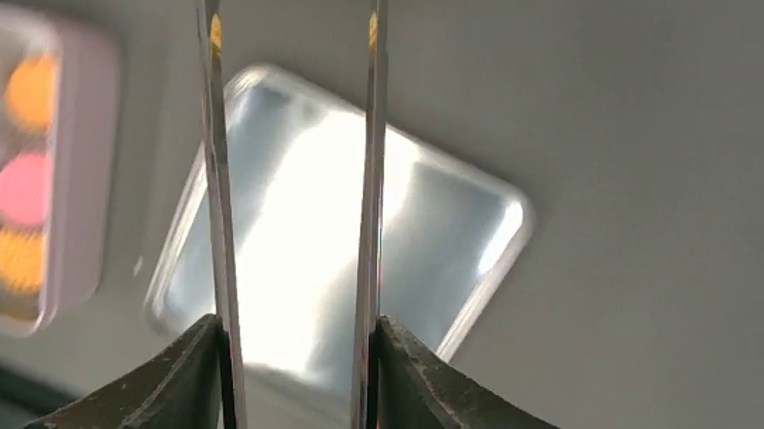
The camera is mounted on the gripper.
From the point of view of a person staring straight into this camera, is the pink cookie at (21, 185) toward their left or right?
Right
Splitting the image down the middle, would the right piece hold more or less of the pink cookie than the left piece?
Less
